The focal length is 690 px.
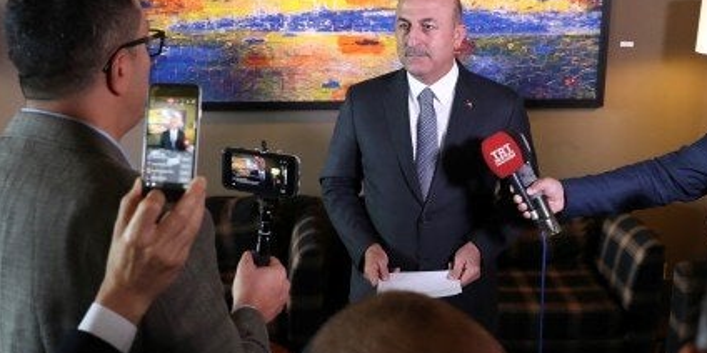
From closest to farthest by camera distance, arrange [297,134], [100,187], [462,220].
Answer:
[100,187] < [462,220] < [297,134]

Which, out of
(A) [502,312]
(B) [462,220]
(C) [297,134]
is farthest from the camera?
(C) [297,134]

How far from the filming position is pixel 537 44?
11.6ft

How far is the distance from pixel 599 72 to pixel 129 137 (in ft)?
8.24

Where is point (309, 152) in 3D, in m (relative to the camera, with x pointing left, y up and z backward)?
(0.23, 0.13, -3.70)

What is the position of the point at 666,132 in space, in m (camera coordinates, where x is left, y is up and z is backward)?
(-1.75, 0.25, -3.69)

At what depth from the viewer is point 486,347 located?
59 cm

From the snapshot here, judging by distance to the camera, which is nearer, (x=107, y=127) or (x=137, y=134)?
(x=107, y=127)

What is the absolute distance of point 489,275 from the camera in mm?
2092

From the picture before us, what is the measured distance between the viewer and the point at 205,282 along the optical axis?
98 centimetres

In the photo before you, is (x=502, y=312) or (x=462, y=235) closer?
(x=462, y=235)

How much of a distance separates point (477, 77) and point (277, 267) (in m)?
1.09

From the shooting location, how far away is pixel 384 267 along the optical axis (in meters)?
1.93

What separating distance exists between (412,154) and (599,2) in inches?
78.5

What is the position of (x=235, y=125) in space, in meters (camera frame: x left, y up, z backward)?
(0.62, 0.27, -3.69)

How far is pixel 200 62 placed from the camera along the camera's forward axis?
359cm

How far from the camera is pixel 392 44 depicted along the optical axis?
11.6 feet

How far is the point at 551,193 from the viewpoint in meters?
1.79

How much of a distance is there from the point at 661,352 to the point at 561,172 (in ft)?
3.48

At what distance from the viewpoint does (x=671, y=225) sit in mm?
3836

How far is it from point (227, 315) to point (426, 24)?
1.25m

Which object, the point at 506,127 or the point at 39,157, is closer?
the point at 39,157

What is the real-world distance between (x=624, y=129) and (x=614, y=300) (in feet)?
3.55
